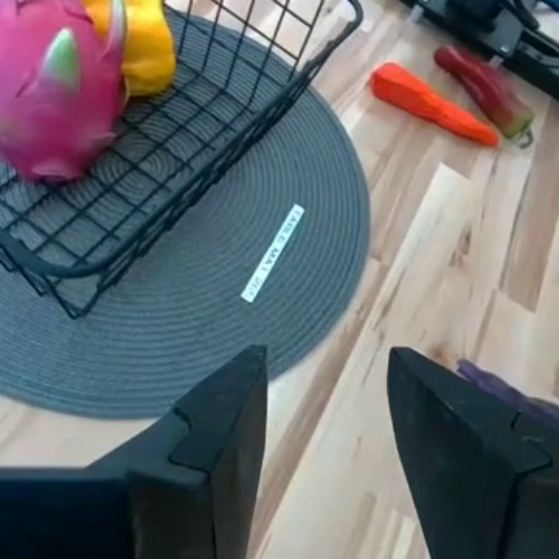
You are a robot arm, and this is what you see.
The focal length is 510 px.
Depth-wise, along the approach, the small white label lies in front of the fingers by 0.29 m.
